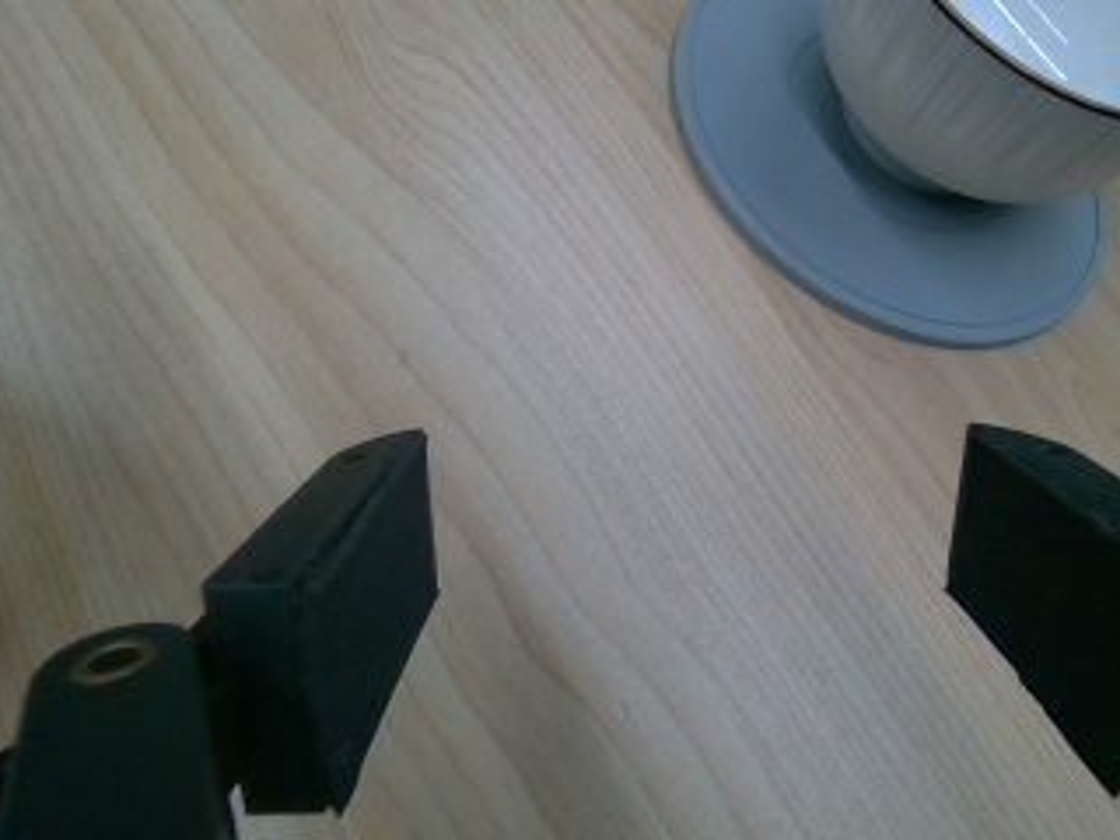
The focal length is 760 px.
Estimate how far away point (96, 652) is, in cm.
6.2
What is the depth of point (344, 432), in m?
0.167
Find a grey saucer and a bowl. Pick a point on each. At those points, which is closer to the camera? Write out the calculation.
Grey saucer: pixel (950, 271), depth ≈ 23.2 cm
Bowl: pixel (1016, 96), depth ≈ 17.5 cm
Depths: 17.5 < 23.2
Closer to the camera: bowl
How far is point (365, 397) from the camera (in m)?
0.171
